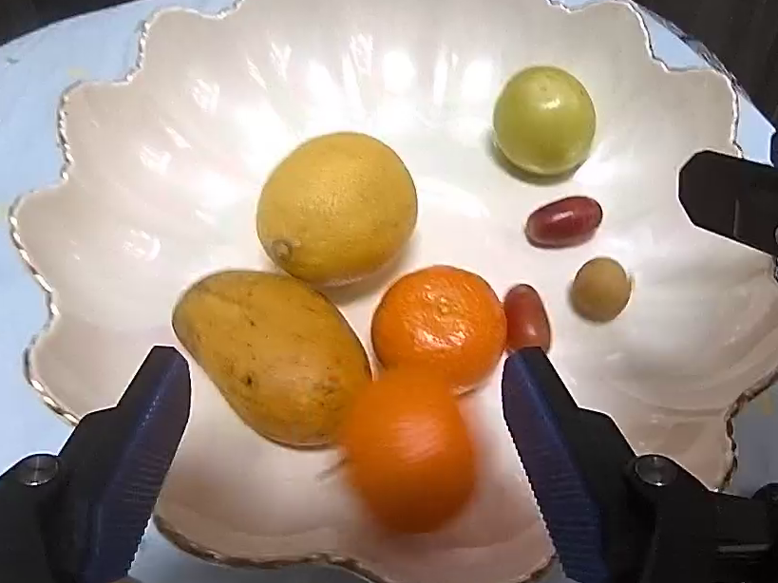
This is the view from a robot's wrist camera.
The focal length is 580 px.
If you walked around to the far side and faced the camera, would the green fruit near (543, 119) be on your left or right relative to the blurred orange near (407, 451)? Format: JSON
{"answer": "left"}
If something is placed just right of the small brown fruit near (602, 290) in the picture, is it on the side of the small brown fruit near (602, 290) that faces the mango? Format: JSON
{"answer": "no"}
Suppose the green fruit near (543, 119) is pushed on its right side, camera view. Does it slide toward the lemon? Format: JSON
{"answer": "yes"}
In a mirror-image copy of the picture, is the small brown fruit near (602, 290) farther left than the lemon? Format: JSON
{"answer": "yes"}
In top-left-origin pixel coordinates, is the y of the mango minus the y of the blurred orange near (407, 451) negative or positive? Format: JSON
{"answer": "negative"}
Reading across the image the way English is read, which one comes earlier, the mango or the blurred orange near (407, 451)? Format: JSON
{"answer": "the mango"}
